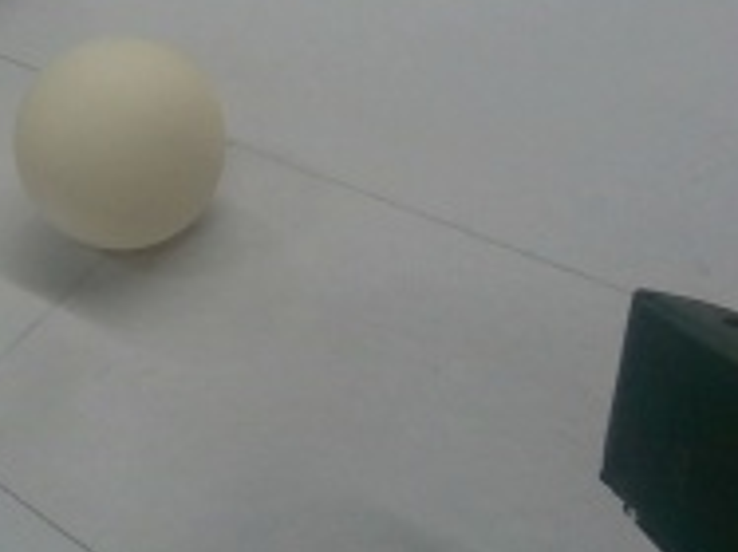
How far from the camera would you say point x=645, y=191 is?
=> around 7.4 in
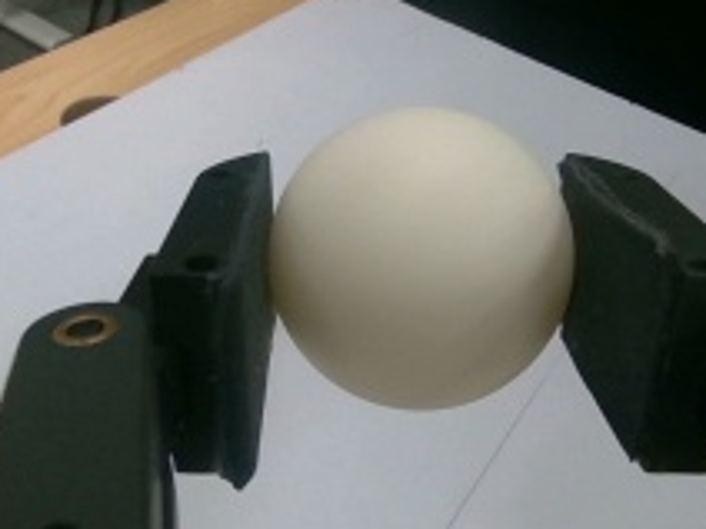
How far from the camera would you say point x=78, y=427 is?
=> around 2.5 in
